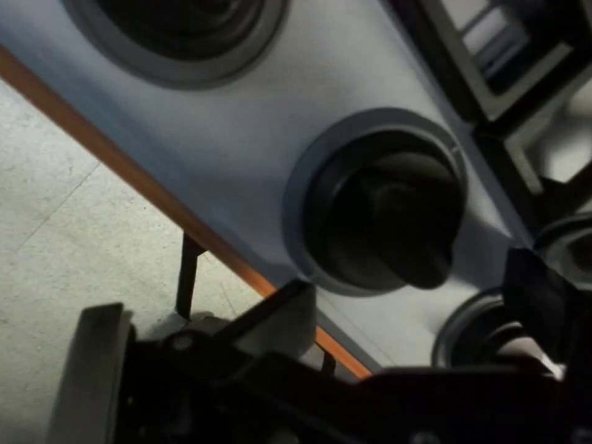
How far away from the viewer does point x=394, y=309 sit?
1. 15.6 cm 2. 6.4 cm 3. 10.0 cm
1
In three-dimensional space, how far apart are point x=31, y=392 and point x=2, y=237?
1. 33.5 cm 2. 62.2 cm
1
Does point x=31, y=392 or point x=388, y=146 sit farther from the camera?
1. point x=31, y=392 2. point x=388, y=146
1
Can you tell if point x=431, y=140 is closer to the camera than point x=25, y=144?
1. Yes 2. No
1
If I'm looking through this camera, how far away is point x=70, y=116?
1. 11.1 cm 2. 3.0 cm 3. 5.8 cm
1
